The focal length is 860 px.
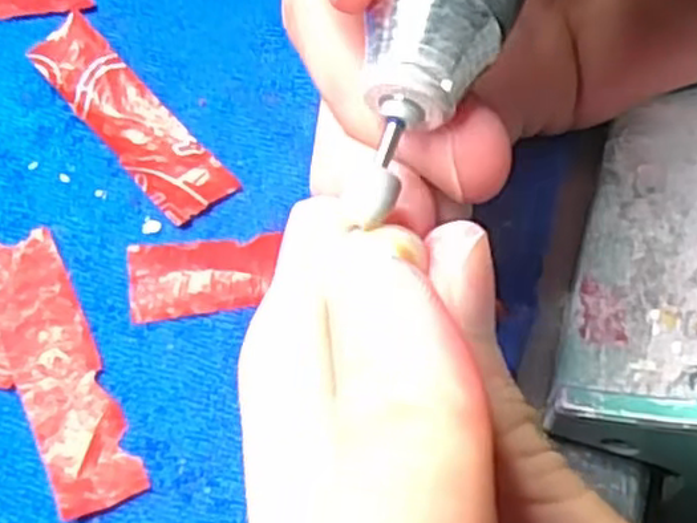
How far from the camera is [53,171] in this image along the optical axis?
184 mm

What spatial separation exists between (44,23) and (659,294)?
0.151 meters

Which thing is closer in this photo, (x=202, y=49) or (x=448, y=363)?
(x=448, y=363)

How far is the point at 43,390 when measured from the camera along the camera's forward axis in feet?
0.518

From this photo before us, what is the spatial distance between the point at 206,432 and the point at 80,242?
0.160 feet

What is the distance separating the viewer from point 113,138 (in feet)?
0.603

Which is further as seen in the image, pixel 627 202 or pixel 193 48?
pixel 193 48

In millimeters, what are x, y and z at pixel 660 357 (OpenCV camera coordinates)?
(54, 17, 155)

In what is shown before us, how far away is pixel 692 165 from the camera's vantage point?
0.174 meters

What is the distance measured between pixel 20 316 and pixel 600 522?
11.5 cm

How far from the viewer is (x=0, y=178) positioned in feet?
0.599

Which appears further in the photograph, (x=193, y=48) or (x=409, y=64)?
(x=193, y=48)

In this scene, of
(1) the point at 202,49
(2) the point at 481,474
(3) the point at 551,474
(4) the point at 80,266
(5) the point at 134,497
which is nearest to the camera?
(2) the point at 481,474

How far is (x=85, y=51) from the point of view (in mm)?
191

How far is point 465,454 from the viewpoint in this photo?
0.078 metres

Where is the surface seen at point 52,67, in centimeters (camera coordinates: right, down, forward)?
(-6.7, -4.4, 19.0)

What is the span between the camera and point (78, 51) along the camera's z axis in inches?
7.52

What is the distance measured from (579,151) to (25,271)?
115mm

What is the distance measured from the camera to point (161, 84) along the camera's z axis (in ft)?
0.637

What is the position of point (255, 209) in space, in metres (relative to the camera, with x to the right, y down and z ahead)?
(-0.019, -0.011, 0.178)

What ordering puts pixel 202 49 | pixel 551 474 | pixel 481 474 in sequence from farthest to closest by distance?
1. pixel 202 49
2. pixel 551 474
3. pixel 481 474

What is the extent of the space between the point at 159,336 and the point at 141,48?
7.4 centimetres

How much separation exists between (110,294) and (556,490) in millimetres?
100
